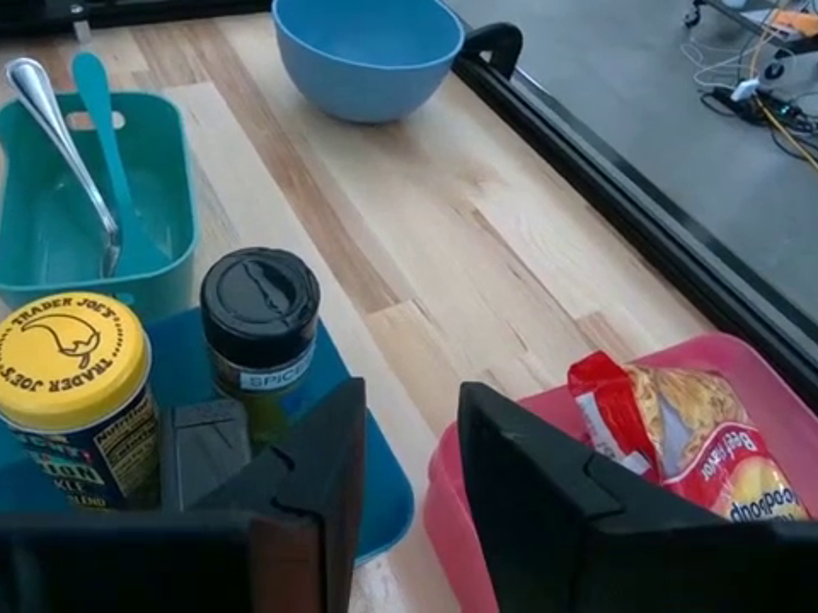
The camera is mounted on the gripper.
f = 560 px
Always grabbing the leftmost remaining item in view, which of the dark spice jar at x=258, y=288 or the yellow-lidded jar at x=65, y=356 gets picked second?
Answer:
the dark spice jar
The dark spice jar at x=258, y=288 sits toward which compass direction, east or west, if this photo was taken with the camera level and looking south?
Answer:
east
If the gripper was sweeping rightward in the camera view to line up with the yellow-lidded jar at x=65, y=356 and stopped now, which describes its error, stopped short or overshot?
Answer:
overshot
